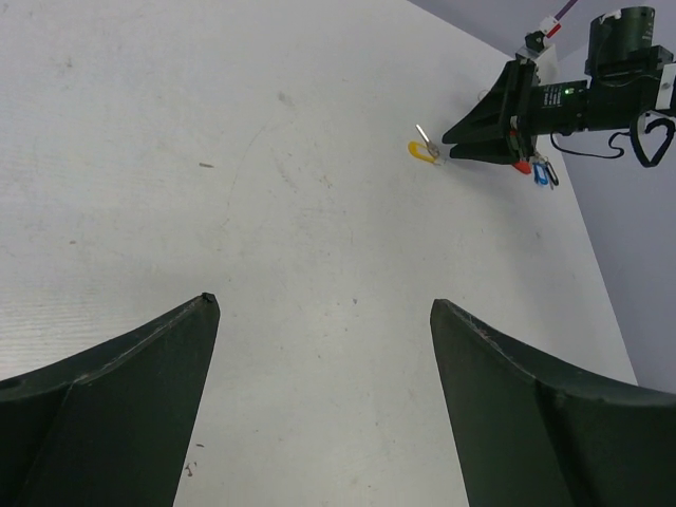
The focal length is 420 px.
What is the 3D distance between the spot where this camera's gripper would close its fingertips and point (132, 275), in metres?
0.204

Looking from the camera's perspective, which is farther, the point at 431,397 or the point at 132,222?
the point at 431,397

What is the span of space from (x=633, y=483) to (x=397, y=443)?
36.0 centimetres

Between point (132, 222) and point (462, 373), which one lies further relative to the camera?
point (132, 222)

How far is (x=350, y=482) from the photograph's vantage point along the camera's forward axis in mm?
344

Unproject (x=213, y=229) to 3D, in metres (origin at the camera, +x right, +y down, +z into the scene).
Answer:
(-0.101, -0.024, 0.343)

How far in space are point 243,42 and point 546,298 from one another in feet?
1.725

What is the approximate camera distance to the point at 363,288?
0.415m

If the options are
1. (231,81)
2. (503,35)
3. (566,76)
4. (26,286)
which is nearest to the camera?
(26,286)

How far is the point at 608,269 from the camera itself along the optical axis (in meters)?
0.766

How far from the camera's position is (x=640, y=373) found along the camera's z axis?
72.2 centimetres

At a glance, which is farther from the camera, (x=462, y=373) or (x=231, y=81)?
(x=231, y=81)

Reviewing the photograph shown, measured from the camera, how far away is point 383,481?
0.362 meters

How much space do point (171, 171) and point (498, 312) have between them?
1.366ft

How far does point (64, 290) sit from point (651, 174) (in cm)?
87.5

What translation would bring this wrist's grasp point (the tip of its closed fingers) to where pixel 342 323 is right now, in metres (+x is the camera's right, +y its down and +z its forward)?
(0.011, 0.044, 0.238)

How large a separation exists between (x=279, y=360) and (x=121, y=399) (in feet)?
0.858

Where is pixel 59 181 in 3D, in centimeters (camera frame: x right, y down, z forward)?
(-19.3, -5.4, 28.8)

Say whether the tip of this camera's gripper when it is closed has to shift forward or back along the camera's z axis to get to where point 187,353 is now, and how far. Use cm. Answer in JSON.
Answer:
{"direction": "back", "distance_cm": 2.8}

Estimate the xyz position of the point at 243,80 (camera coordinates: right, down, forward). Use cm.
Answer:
(-9.1, -17.5, 40.9)

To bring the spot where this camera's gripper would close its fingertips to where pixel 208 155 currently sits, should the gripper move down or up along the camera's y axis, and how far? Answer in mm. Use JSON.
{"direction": "up", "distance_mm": 106}

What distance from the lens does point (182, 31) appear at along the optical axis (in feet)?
1.262

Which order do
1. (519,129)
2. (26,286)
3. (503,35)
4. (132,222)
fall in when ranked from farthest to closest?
(503,35), (519,129), (132,222), (26,286)

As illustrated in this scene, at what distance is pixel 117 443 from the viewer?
0.084 meters

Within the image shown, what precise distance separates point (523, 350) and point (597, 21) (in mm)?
494

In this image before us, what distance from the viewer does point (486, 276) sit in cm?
53.9

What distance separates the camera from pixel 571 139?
826mm
